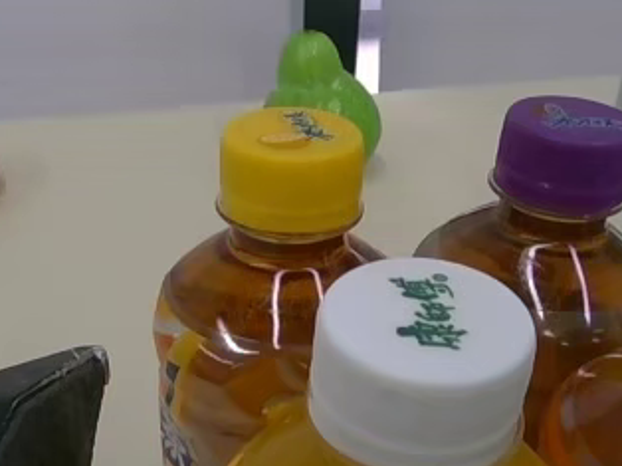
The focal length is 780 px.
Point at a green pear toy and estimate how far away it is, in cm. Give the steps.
Location: (313, 78)
Opposite edges: (280, 63), (380, 112)
Size in pixels = sqrt((380 - 280)**2 + (112 - 63)**2) = 111 px
Real size ~ 6.7 cm
Distance = focal length * real size / size in pixels = 780 * 6.7 / 111 = 47.1 cm
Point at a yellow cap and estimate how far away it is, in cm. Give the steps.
Location: (292, 161)
Opposite edges: (220, 167), (360, 173)
Size in pixels = sqrt((360 - 220)**2 + (173 - 167)**2) = 140 px
Real size ~ 2.8 cm
Distance = focal length * real size / size in pixels = 780 * 2.8 / 140 = 15.6 cm
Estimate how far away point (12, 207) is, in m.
0.446
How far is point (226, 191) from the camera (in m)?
0.155
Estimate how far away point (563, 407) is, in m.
0.145
